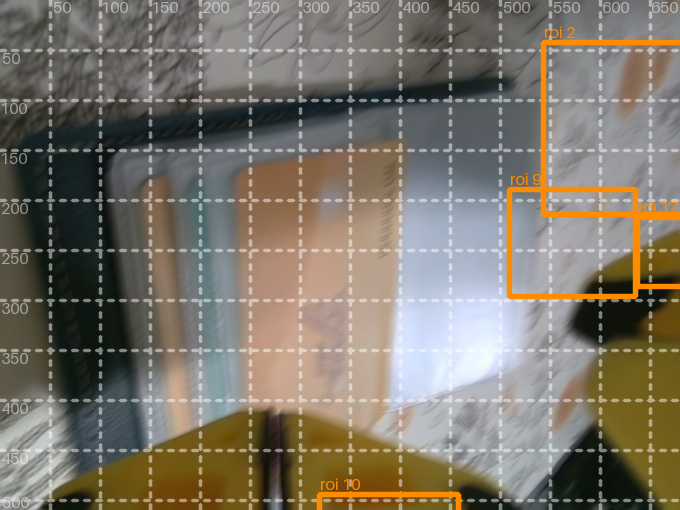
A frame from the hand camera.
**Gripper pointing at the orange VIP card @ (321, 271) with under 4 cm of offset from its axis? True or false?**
True

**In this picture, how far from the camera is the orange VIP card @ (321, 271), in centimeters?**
12.2 cm

